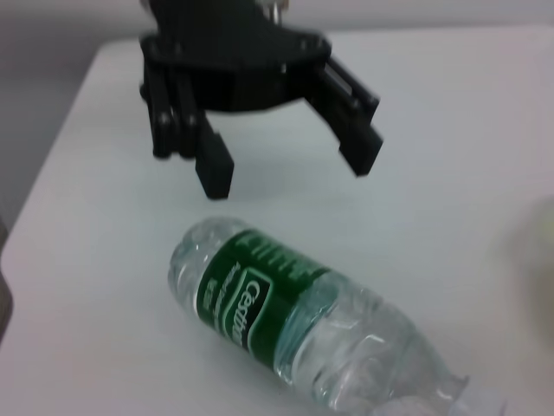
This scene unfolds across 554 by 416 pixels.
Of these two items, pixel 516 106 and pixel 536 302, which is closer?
pixel 536 302

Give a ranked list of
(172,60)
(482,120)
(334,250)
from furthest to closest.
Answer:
(482,120) > (334,250) > (172,60)

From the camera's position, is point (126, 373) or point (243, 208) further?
point (243, 208)

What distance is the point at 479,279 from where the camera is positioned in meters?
0.337

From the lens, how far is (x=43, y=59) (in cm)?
67.7

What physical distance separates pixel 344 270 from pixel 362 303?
0.095m

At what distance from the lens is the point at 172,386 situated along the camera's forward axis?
0.279 meters

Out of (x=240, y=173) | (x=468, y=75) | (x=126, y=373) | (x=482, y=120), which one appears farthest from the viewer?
(x=468, y=75)

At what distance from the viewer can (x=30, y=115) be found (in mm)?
716

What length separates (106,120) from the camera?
20.17 inches

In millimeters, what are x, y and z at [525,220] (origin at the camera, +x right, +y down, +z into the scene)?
(176, 8, 383)

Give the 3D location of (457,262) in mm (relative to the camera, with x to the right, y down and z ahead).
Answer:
(116, 35, 350)

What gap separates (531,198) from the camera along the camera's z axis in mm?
404

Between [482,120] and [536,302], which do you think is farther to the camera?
[482,120]

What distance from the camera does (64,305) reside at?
1.066 ft

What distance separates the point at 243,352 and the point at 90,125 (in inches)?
12.19

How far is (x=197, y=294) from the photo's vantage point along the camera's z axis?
0.906 ft

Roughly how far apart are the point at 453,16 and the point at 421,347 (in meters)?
0.568

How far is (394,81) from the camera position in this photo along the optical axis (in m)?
0.572

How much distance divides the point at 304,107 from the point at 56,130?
1.276 feet

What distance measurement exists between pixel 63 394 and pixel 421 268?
22.4cm

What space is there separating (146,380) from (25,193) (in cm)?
59.2

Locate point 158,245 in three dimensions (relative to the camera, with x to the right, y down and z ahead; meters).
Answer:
(-0.087, 0.025, 0.367)
